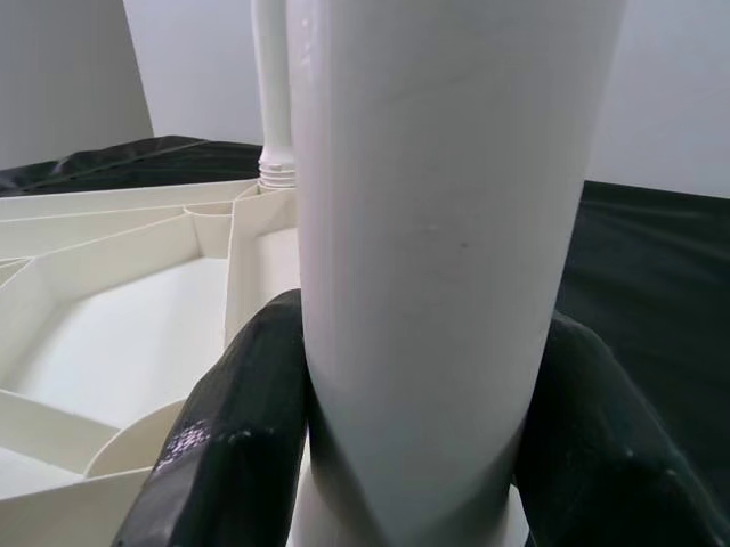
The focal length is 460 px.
(1) From point (270, 207), how far is point (391, 464), in cm?
Solution: 33.3
(2) Does point (267, 207) or point (517, 400) sit farther from the camera?
Solution: point (267, 207)
(3) Quick one: depth of point (270, 207), in cm?
Solution: 37.6
(4) How far apart, point to point, are point (319, 317) and point (418, 366), in cm?
Solution: 1.4
(5) What's the camera depth reading for point (391, 464), in cm?
Solution: 6.2
